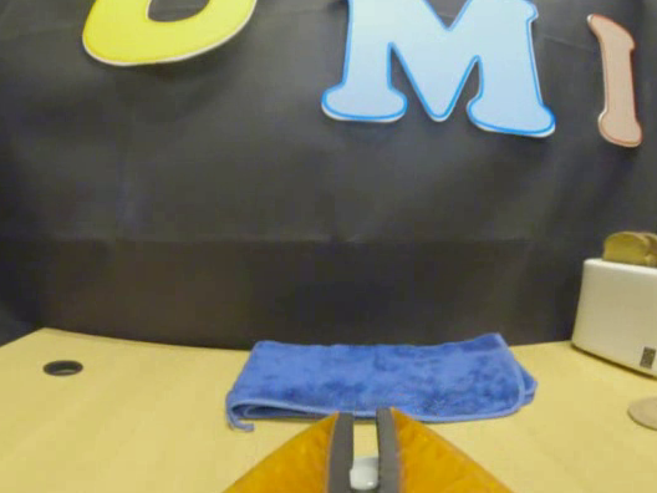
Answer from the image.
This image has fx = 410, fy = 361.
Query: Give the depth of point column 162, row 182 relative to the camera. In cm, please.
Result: It's roughly 53.7 centimetres from the lens.
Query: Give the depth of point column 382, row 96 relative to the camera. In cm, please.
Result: It's roughly 54.3 centimetres from the lens.
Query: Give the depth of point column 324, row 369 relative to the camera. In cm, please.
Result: It's roughly 44.7 centimetres from the lens.
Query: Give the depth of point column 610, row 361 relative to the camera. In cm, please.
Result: It's roughly 48.3 centimetres from the lens.
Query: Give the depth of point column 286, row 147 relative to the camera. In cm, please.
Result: It's roughly 54.2 centimetres from the lens.
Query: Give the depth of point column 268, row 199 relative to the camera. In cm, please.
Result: It's roughly 54.7 centimetres from the lens.
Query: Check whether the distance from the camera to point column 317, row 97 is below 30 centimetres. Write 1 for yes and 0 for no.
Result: 0
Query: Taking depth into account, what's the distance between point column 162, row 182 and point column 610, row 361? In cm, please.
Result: It's about 75.0 centimetres.
